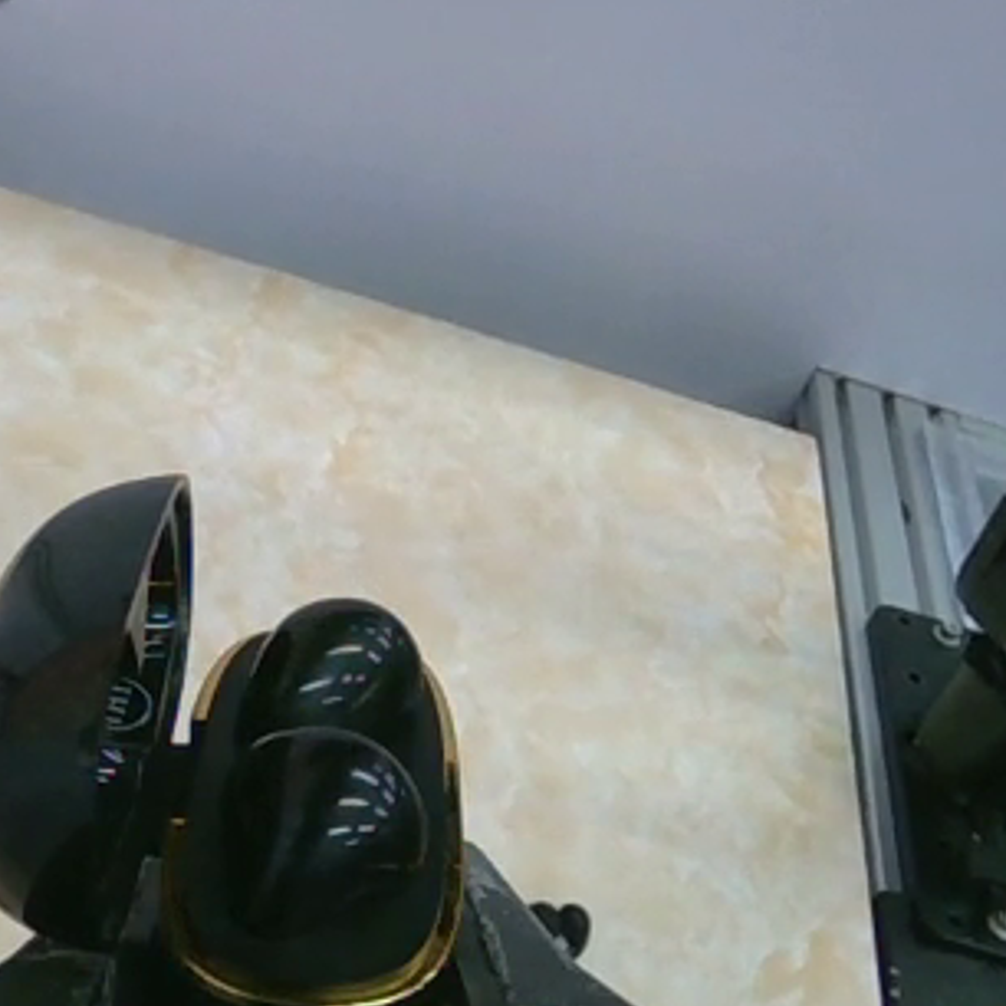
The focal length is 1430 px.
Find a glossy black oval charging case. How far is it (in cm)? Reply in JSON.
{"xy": [287, 810], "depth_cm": 10.9}
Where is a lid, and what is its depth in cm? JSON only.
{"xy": [64, 692], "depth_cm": 10.2}
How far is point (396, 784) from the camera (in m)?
0.113
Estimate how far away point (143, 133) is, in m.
0.824
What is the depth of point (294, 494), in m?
0.667
